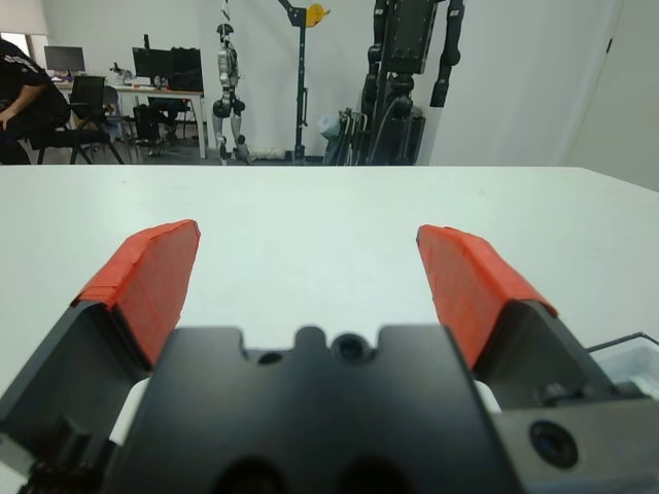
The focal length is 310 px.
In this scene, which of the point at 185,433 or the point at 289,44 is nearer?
the point at 185,433

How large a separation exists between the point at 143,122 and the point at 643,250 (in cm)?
458.5

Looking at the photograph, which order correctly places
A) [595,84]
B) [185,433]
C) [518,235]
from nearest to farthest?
[185,433]
[518,235]
[595,84]

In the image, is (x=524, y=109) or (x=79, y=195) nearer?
(x=79, y=195)

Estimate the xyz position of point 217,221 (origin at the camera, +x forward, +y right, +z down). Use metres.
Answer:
(0.372, -0.110, -0.044)

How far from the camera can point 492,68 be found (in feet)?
8.702

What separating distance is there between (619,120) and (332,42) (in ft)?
8.631

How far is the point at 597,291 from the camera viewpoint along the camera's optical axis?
284 mm

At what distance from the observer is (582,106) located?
8.922ft

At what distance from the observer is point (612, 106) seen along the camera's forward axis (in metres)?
2.471

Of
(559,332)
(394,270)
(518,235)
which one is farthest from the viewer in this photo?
(518,235)

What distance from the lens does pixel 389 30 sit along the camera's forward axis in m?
1.876

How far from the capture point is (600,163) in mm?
2601

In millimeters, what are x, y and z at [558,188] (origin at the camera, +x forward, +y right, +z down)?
(625, 505, -142)

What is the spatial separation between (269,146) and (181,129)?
4.287 ft

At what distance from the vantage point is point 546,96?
270.9 cm

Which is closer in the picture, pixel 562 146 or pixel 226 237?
pixel 226 237

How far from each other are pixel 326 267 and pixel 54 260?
0.803ft

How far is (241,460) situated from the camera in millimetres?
42

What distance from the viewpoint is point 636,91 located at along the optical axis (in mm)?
2258

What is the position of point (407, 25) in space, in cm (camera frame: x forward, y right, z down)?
(183.3, 58.0, -139.1)

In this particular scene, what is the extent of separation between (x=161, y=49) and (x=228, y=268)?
14.448 feet

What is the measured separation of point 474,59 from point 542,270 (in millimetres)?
3117
